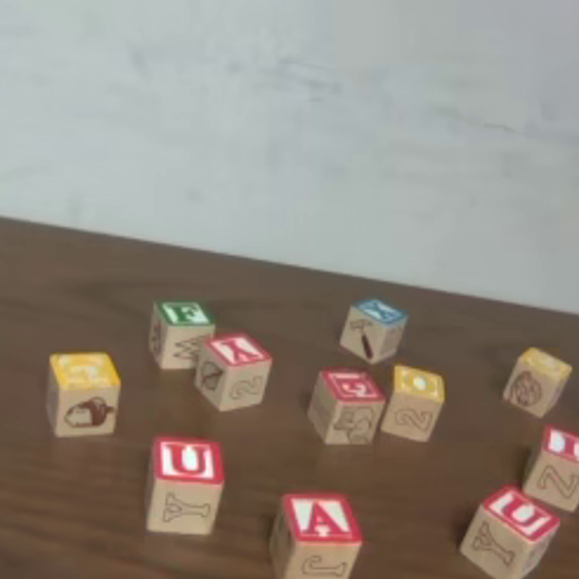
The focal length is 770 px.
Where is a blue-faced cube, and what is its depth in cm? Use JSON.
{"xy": [376, 320], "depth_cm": 50.4}
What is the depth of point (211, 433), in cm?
41.2
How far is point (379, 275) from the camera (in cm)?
64.5
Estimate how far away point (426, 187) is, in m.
0.61
